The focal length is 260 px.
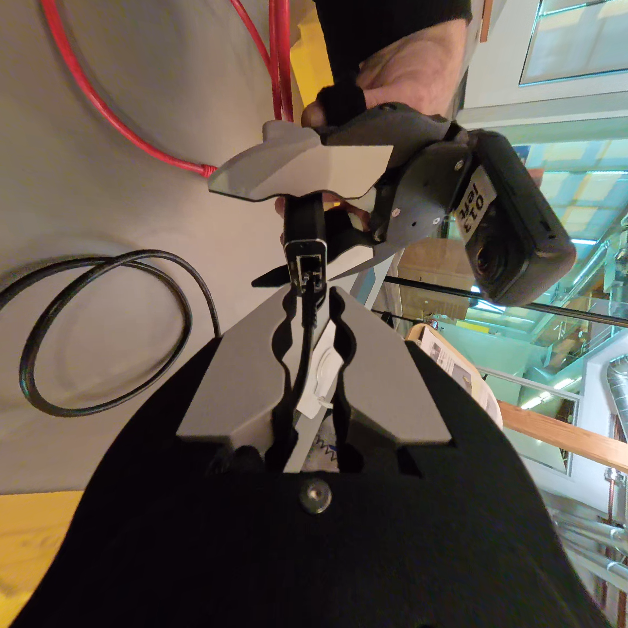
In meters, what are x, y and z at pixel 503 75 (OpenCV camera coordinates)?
(2.742, -3.453, 3.818)

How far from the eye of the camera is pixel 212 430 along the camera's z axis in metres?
0.06

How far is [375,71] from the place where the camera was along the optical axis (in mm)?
175

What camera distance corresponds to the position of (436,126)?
136mm

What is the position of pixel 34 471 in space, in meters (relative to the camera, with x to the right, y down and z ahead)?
(-0.208, 0.117, 0.196)

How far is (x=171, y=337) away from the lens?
263 millimetres

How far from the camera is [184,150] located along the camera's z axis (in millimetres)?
230

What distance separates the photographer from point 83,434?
0.22 meters

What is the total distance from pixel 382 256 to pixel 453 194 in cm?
6.2

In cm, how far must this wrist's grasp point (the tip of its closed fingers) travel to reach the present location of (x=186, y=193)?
17.5

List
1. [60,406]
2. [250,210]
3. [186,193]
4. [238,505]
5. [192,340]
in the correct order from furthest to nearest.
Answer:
1. [250,210]
2. [192,340]
3. [186,193]
4. [60,406]
5. [238,505]

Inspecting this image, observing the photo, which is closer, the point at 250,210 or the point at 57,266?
the point at 57,266

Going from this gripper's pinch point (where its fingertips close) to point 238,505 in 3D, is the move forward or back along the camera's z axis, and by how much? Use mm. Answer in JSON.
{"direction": "back", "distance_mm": 104}

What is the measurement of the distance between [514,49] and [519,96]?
61.4 centimetres

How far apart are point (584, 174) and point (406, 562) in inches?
255.04

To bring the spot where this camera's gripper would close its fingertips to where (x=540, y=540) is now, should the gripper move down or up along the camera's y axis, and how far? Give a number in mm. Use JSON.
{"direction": "down", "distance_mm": 56}

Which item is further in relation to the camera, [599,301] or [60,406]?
[599,301]

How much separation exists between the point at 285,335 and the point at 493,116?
572.0 centimetres

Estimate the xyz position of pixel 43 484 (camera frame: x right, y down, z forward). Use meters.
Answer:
(-0.208, 0.131, 0.202)

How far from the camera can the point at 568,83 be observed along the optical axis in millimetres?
3597

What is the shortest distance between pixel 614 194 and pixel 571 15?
8.831 ft

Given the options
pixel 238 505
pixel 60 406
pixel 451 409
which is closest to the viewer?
pixel 238 505

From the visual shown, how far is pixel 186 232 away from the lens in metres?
0.25

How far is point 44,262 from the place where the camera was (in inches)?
6.81

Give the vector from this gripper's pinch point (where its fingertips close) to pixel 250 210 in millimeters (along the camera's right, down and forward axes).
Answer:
(-75, -107, 156)

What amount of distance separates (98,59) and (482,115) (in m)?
5.69

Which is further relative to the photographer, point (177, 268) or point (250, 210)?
point (250, 210)
